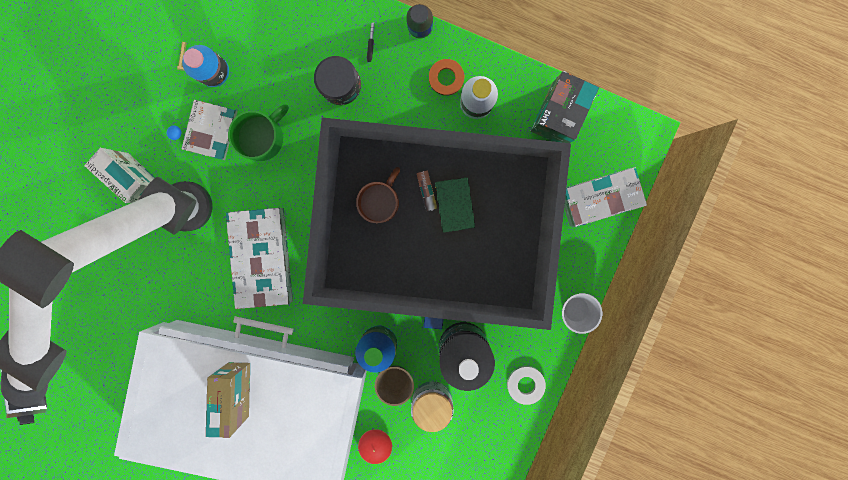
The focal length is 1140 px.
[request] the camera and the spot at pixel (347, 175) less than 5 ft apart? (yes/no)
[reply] No
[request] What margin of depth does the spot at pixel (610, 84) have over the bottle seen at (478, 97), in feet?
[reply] 3.2
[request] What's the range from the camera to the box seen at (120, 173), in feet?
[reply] 6.1
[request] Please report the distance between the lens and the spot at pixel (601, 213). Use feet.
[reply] 6.4
